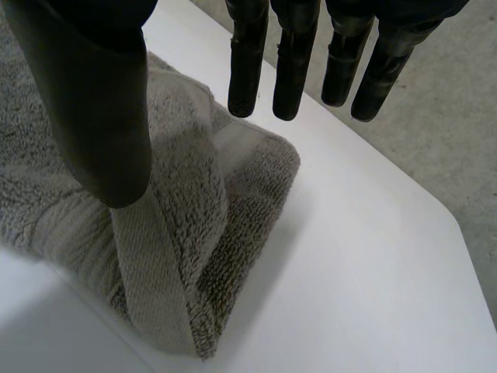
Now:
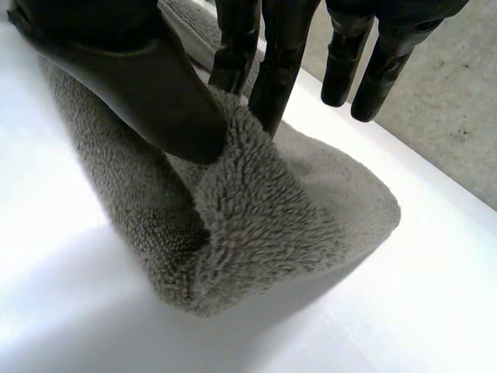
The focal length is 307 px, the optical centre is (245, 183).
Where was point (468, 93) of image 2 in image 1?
out of view
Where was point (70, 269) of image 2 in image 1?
out of view
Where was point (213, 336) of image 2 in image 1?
out of view
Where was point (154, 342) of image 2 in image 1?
out of view
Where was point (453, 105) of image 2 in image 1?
out of view
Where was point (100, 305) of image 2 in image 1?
out of view
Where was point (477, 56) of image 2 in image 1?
out of view
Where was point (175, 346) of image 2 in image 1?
out of view
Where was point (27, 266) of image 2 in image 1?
out of view
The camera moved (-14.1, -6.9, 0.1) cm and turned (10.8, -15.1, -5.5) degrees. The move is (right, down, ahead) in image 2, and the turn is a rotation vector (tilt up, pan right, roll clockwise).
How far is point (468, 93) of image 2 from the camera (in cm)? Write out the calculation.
Match in image 1: out of view, so can't triangulate
Depth ≈ 54.7 cm
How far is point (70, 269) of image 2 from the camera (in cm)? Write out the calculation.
Match in image 1: out of view, so can't triangulate
Depth ≈ 12.8 cm
